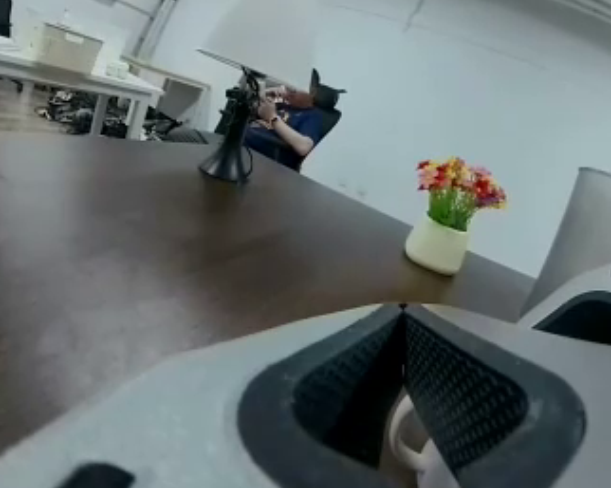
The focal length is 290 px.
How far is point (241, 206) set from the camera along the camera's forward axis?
0.461 m

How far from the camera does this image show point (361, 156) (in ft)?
8.810

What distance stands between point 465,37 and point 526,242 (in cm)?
208.5

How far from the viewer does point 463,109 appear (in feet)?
6.873

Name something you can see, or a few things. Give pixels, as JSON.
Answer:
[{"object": "white handle", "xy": [408, 441]}]

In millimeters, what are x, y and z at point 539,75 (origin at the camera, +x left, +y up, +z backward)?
(-2037, 1444, -1653)

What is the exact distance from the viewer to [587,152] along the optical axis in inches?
63.79

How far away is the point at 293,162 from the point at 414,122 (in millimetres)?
1459

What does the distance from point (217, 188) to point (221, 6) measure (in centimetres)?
416.9

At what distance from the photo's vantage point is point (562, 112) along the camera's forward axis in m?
1.645

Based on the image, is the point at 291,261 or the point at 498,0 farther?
the point at 498,0

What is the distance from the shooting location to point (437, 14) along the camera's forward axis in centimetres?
195.5

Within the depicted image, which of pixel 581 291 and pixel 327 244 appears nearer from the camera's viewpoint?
pixel 581 291

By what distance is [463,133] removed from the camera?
7.080ft

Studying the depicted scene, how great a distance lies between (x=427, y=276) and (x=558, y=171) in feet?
8.214

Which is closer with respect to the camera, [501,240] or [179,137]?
[179,137]

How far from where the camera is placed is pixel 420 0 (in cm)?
199.4

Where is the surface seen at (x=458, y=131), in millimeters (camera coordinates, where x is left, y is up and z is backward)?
(-1353, 984, -2177)
